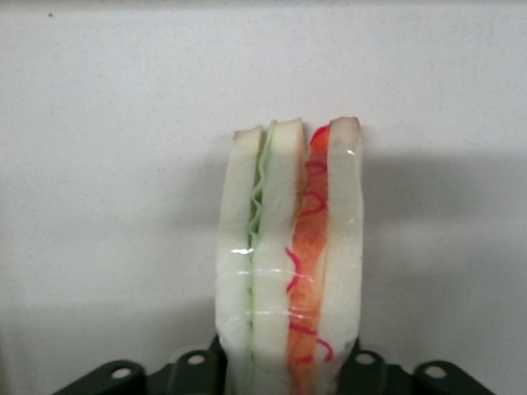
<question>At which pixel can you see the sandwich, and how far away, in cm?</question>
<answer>x=292, y=276, 12 centimeters</answer>
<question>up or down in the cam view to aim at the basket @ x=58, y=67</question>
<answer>can't see any basket</answer>
